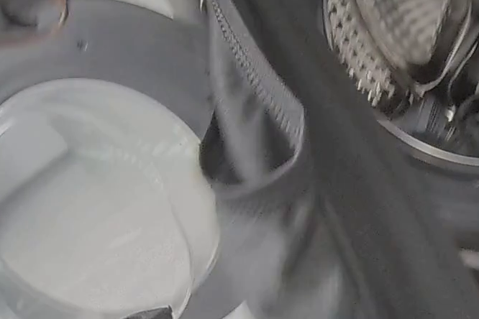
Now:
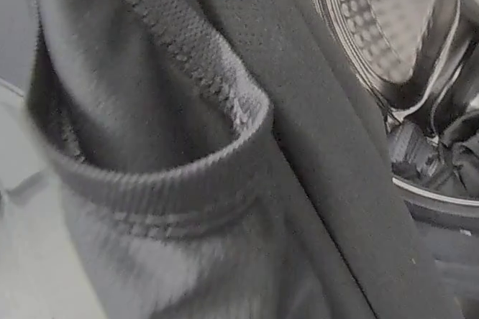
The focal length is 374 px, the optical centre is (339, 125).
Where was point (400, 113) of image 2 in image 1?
[422, 88]
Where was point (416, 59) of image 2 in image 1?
[435, 40]
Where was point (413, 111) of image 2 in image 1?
[433, 85]
